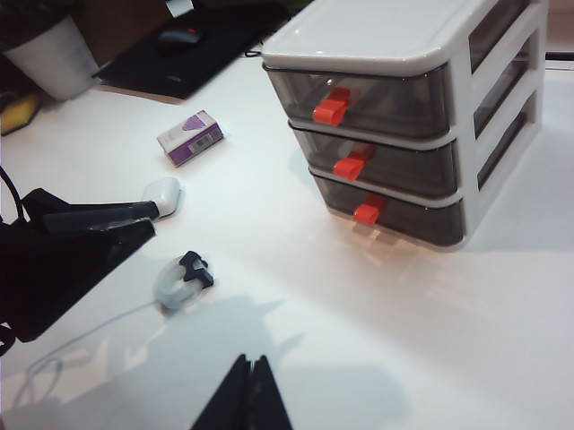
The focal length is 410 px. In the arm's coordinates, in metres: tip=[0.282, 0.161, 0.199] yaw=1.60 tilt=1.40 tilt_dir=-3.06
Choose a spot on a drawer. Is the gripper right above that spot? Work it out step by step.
Drawer: at (425, 174)
Spot straight below the gripper: below the picture
Offset right in the picture ≈ 0.067 m
Offset up in the picture ≈ 0.167 m
Picture right, in the arm's axes = (cos(yaw), sin(yaw)) = (cos(1.60), sin(1.60)) = (-0.029, 1.000)
Picture up, in the arm's axes = (-sin(yaw), cos(yaw)) = (-1.000, -0.029)
Move = offset right × picture right + offset up × picture up = 0.067 × (-0.029, 1.000) + 0.167 × (-1.000, -0.029) = (-0.169, 0.062) m
New position = tip + move = (0.282, 0.161) + (-0.169, 0.062) = (0.113, 0.223) m
Distance to move = √((-0.169)² + 0.062²) = 0.180 m
Lined up (within 0.02 m)? 0.180 ≥ 0.02, so no
